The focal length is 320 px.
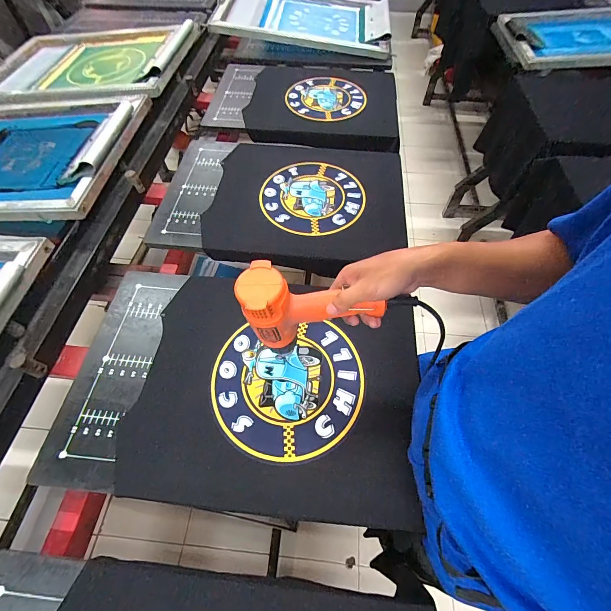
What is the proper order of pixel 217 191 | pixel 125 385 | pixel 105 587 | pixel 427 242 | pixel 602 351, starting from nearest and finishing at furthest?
pixel 602 351 → pixel 105 587 → pixel 125 385 → pixel 217 191 → pixel 427 242

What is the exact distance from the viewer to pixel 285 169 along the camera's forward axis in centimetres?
88.8

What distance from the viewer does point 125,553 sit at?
43.11 inches

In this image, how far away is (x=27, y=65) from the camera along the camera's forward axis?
1.31m

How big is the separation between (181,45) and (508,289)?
1381 millimetres

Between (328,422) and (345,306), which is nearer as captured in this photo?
(345,306)

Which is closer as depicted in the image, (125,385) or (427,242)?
(125,385)

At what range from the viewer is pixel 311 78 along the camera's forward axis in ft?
3.87

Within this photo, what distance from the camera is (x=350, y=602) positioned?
1.385 feet

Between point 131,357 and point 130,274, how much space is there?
7.59 inches

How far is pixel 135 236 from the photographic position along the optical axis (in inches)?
76.65

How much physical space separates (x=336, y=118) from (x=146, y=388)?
969mm

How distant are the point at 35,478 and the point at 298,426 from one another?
40.3 cm

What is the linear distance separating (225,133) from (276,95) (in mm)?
250

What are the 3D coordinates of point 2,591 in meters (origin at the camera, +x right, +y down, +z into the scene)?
(-0.393, 0.371, 0.419)

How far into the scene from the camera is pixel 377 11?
138.8 centimetres

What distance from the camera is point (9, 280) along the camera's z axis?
0.55 meters

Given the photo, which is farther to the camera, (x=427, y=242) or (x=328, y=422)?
(x=427, y=242)

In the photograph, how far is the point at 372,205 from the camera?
0.83 m

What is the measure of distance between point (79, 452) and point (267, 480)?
0.30 metres

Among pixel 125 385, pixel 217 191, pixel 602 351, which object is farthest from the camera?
pixel 217 191

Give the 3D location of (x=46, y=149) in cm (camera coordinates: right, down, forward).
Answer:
(-69.2, -41.7, 86.2)

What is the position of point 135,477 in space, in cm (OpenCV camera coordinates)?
(-25.6, 25.8, 48.5)
